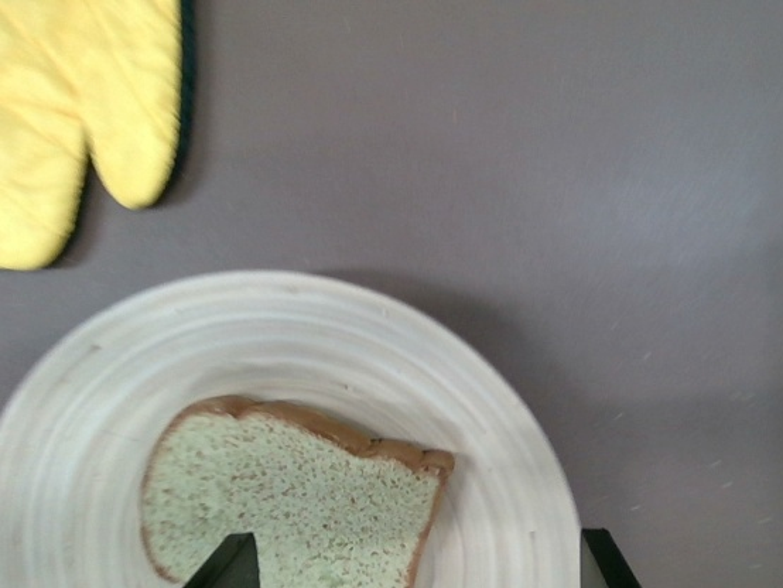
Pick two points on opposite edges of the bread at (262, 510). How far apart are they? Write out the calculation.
Physical span ≈ 14.4 cm
Opposite edges: (146, 472), (419, 562)
Span in pixels = √((419 − 146)² + (562 − 472)²) = 287 px
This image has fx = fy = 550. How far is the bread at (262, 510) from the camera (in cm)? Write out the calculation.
Depth = focal length × physical span ÷ span in pixels = 550 × 14.4 ÷ 287 = 27.6 cm
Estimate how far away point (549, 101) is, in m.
0.27
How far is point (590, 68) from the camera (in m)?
0.26
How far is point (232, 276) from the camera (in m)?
0.24
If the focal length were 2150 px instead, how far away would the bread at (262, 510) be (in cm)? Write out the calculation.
Depth = focal length × physical span ÷ span in pixels = 2150 × 14.4 ÷ 287 = 107.9 cm
